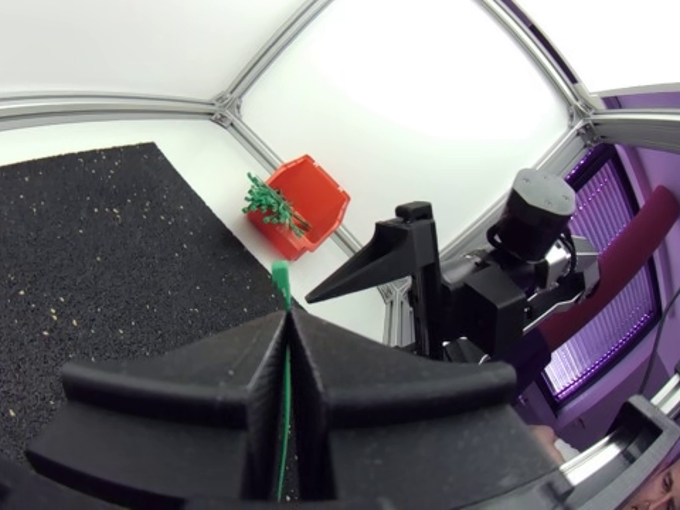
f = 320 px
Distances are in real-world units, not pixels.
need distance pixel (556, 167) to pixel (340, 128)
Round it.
59cm
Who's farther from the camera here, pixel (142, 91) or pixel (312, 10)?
pixel (312, 10)
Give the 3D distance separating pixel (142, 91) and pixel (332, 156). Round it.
49cm
